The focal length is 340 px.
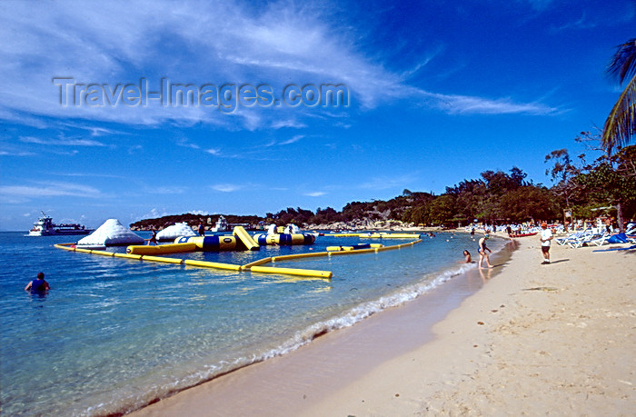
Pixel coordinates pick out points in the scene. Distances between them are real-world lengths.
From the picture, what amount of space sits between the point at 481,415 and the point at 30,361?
5.98 meters

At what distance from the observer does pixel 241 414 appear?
10.8 ft

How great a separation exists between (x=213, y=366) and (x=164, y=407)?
102 cm

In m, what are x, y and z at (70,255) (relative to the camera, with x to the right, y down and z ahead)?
(-19.45, 3.71, 26.47)

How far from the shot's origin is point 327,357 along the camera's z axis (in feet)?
15.7

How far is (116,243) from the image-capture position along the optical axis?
35.3 m

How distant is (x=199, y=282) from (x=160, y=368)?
7867 millimetres

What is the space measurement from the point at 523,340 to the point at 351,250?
19.5 metres

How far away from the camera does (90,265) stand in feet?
61.7

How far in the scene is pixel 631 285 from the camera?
7105 millimetres

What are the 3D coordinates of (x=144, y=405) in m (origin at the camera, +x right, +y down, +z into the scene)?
(-1.89, 2.14, 3.66)

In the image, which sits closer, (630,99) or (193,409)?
(193,409)

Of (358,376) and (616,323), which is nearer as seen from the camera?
(358,376)

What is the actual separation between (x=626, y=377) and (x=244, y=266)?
13.2m

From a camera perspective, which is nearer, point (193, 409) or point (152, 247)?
point (193, 409)

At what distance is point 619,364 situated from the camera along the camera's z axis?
359cm

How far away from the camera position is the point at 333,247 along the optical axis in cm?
2464

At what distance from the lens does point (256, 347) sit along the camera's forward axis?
5.32 meters

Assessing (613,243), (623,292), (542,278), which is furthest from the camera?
(613,243)

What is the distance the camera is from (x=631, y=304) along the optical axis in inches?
225

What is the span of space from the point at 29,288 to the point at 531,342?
13717 millimetres

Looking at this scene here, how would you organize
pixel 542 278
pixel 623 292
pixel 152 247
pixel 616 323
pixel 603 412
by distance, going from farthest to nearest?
pixel 152 247, pixel 542 278, pixel 623 292, pixel 616 323, pixel 603 412

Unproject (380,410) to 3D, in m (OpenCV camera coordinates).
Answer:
(0.58, 1.90, 3.17)
